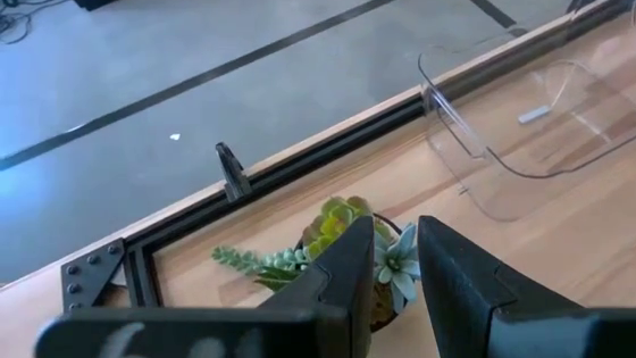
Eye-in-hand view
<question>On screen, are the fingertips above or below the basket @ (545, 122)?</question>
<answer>Below</answer>
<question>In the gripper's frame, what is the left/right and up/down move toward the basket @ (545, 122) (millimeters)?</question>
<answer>Right: 196 millimeters, down: 36 millimeters</answer>
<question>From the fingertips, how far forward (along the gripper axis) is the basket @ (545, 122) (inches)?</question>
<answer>12.6 inches</answer>
